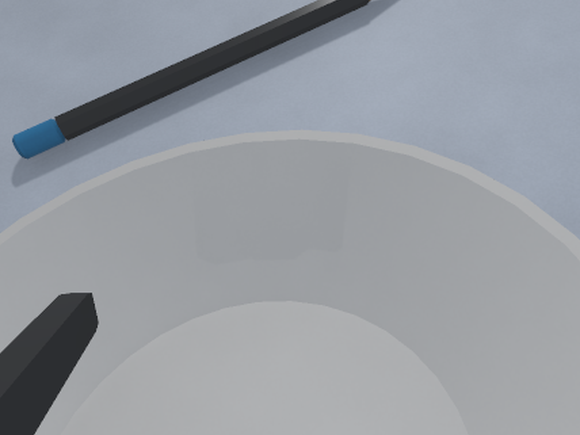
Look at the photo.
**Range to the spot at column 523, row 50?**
The depth is 19.2 centimetres.

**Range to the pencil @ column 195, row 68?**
The depth is 20.7 centimetres.

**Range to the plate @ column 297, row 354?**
The depth is 14.5 centimetres.

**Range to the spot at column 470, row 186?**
The depth is 13.8 centimetres.

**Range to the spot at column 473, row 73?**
The depth is 19.0 centimetres.

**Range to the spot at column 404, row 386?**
The depth is 13.5 centimetres.

